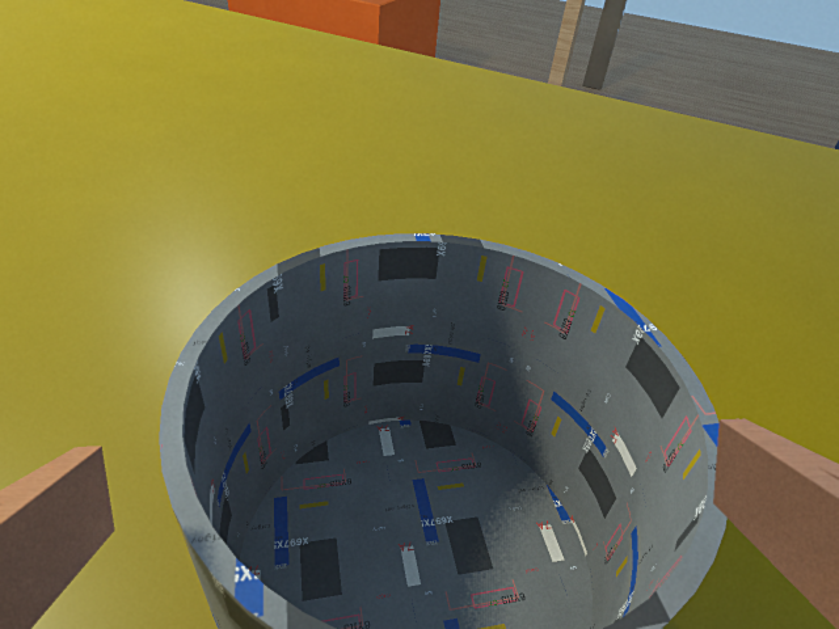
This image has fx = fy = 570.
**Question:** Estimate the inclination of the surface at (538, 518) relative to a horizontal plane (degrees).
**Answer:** About 0 deg

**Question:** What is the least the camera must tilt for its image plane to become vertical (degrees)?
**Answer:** About 41 deg

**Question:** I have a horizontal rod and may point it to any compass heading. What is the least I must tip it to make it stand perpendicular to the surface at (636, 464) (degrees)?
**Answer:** About 0 deg

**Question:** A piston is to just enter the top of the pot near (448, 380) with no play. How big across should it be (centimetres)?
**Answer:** About 12 cm

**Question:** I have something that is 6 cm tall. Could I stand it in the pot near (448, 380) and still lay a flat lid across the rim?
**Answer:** Yes

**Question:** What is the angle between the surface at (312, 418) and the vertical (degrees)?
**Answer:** About 0 deg

